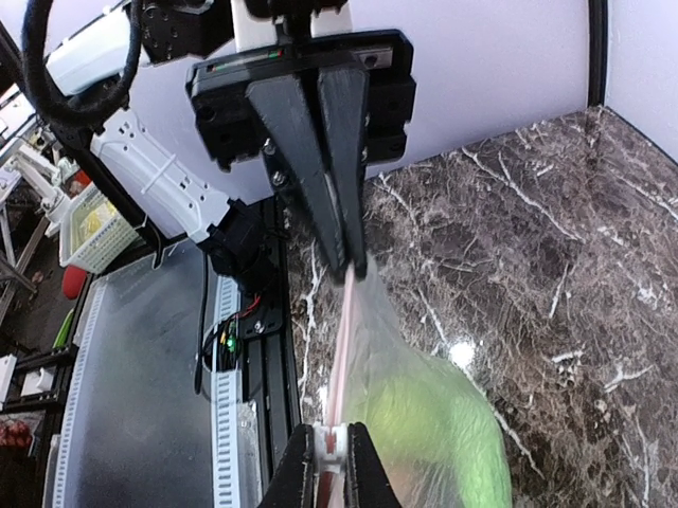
> Which one is closer to the lens, the spot at pixel (x=122, y=261) or the spot at pixel (x=274, y=312), in this image?
The spot at pixel (x=274, y=312)
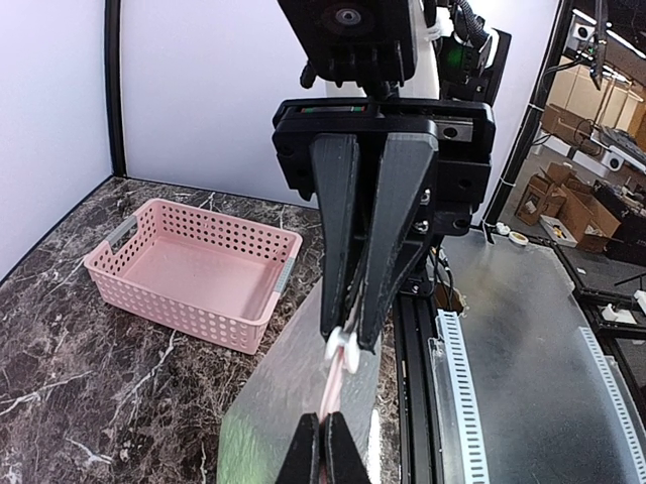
> Which one is closer to the lens, the spot at pixel (x=536, y=70) or the spot at pixel (x=390, y=230), in this image?
The spot at pixel (x=390, y=230)
